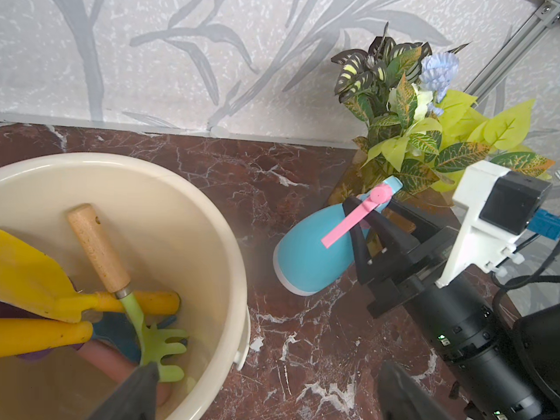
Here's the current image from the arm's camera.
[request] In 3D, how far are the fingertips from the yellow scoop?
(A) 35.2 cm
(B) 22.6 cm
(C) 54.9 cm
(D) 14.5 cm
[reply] B
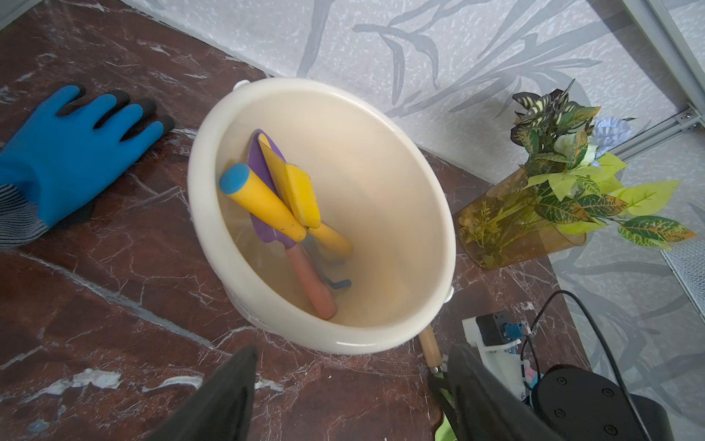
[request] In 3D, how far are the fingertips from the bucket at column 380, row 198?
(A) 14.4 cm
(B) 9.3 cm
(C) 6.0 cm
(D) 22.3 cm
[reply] D
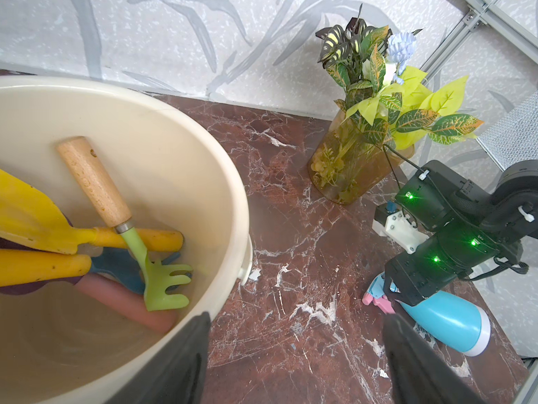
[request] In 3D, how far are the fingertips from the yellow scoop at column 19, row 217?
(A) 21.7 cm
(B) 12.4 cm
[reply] A
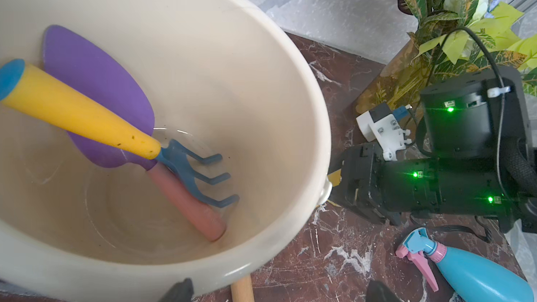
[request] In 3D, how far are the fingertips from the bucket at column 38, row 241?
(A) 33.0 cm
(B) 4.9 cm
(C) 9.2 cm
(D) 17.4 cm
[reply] C
